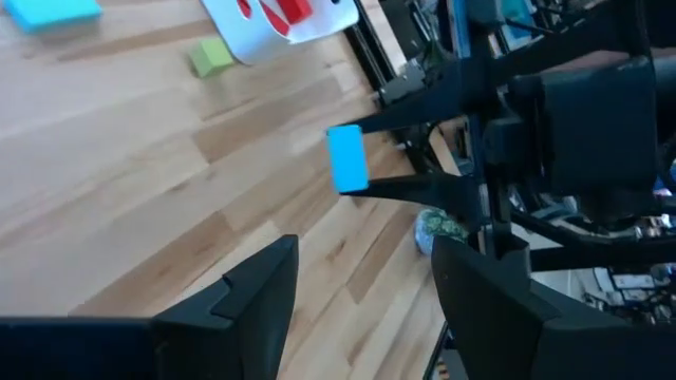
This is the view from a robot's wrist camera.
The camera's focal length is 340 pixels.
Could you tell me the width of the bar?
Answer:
1.7 centimetres.
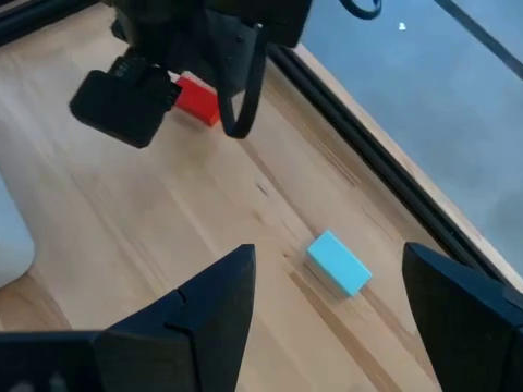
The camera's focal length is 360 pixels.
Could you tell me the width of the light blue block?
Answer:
3.1 centimetres.
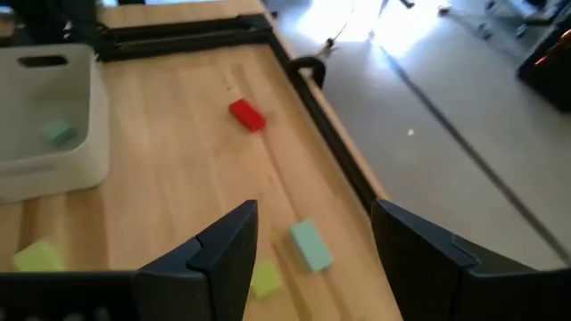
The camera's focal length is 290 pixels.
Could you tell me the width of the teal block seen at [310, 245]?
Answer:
3.1 centimetres.
